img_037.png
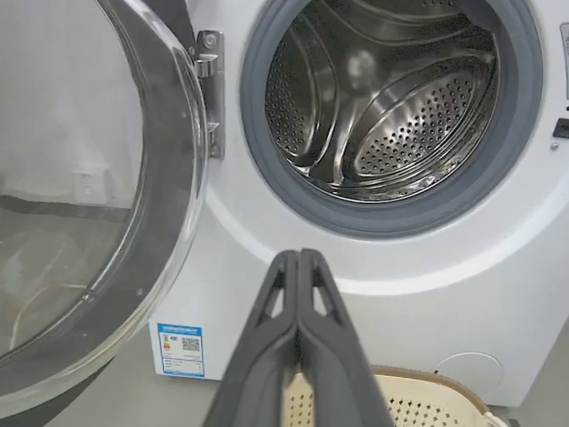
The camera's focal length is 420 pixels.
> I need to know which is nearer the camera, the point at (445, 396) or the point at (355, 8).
Of the point at (355, 8) and the point at (445, 396), the one nearer the lens is the point at (445, 396).
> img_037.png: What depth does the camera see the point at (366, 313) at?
Seen from the camera, the point at (366, 313) lies at a depth of 57.1 cm.
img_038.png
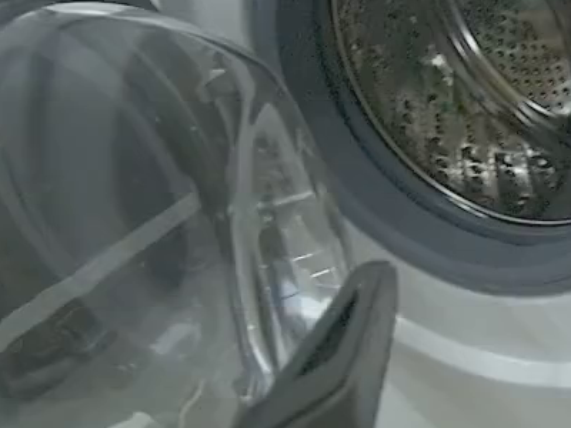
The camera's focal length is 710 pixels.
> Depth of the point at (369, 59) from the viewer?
The point at (369, 59) has a depth from the camera of 63.5 cm.
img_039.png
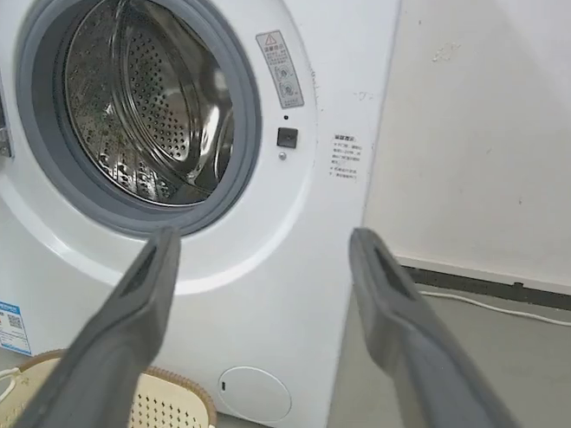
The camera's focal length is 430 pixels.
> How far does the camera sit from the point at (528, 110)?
Relative to the camera, the point at (528, 110) sits at a depth of 88.7 cm.
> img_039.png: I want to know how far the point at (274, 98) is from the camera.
Measured from the camera, the point at (274, 98) is 46.4 cm away.
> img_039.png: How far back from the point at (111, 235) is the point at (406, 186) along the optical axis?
With the point at (111, 235) set to zero depth, the point at (406, 186) sits at 41.3 cm.
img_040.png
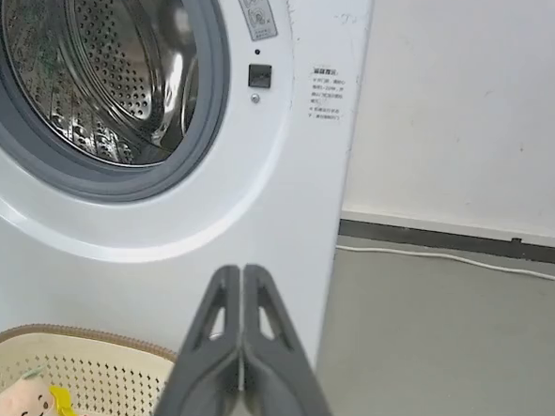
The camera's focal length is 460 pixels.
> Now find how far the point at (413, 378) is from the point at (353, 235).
Going straight from the point at (353, 235) to the point at (413, 378) covers 42.5 cm.
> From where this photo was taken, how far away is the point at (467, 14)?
The point at (467, 14) lies at roughly 88.2 cm from the camera.
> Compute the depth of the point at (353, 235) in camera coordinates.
The distance from the camera to the point at (353, 235) is 111.7 cm.
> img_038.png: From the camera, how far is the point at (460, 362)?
The distance from the camera to the point at (460, 362) is 59.4 cm.
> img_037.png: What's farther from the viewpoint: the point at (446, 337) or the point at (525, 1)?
Given the point at (446, 337) and the point at (525, 1), the farther one from the lens is the point at (446, 337).
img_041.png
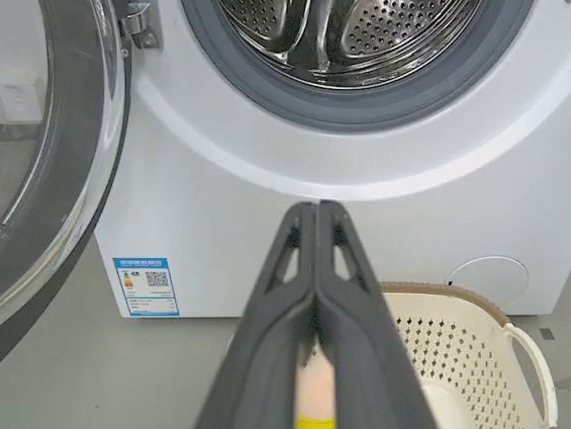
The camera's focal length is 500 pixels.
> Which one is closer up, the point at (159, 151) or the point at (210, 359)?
Weighing the point at (159, 151) against the point at (210, 359) for camera distance, the nearer is the point at (159, 151).
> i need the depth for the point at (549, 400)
Relative to the camera, the point at (549, 400) sits at a depth of 42.6 cm.
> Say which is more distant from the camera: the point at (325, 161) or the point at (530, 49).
Comparing the point at (530, 49) and the point at (325, 161), the more distant object is the point at (325, 161).
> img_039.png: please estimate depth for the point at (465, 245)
The point at (465, 245) is at a depth of 102.8 cm.
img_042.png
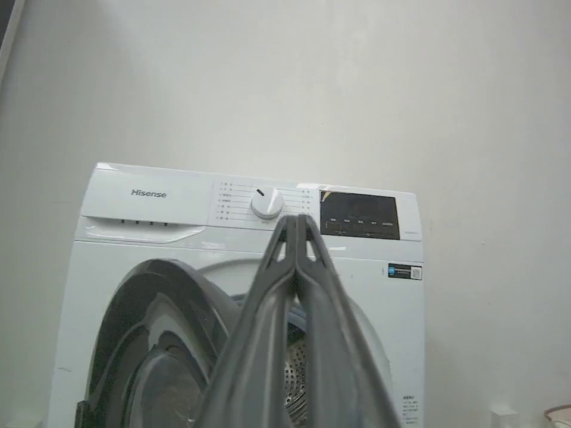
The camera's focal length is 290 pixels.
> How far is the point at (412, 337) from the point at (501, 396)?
The distance of the point at (412, 337) from the point at (501, 396) is about 91.6 cm.
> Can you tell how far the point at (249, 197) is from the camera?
Measured from the camera, the point at (249, 197) is 54.6 cm away.
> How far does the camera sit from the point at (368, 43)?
The distance between the lens and the point at (368, 43) is 107.7 cm.
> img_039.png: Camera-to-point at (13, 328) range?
The depth of the point at (13, 328) is 70.1 cm.
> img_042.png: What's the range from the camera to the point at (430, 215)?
The camera's distance to the point at (430, 215) comes out to 103.0 cm.
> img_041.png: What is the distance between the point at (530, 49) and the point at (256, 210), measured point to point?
The distance separating the point at (530, 49) and the point at (256, 210) is roughly 33.9 cm.
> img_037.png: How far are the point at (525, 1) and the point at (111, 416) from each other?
The real-world distance between the point at (525, 1) and the point at (111, 416) is approximately 77.5 cm.
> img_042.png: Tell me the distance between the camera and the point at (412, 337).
The photo places the point at (412, 337) at a depth of 49.1 cm.
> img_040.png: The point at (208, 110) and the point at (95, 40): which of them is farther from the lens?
Depth comparison of the point at (208, 110) and the point at (95, 40): the farther is the point at (95, 40).
